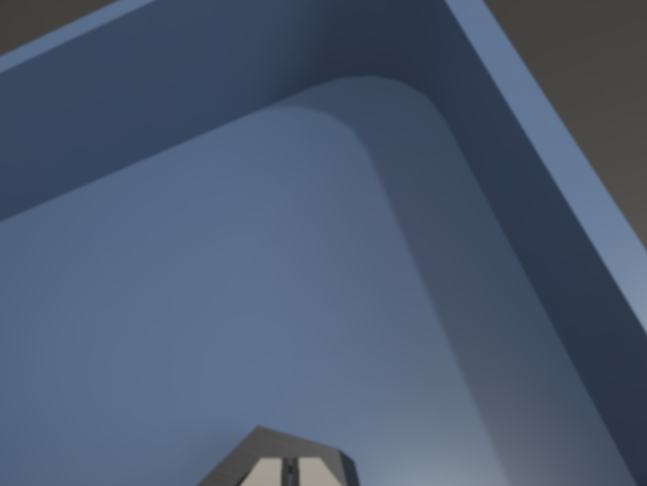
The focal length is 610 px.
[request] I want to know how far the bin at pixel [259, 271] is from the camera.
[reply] 0.199 m
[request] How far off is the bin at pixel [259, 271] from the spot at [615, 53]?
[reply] 0.138 m
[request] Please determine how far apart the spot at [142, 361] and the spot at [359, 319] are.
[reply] 0.073 m
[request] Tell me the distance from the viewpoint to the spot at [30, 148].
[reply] 0.214 m
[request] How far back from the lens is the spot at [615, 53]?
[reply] 0.210 m
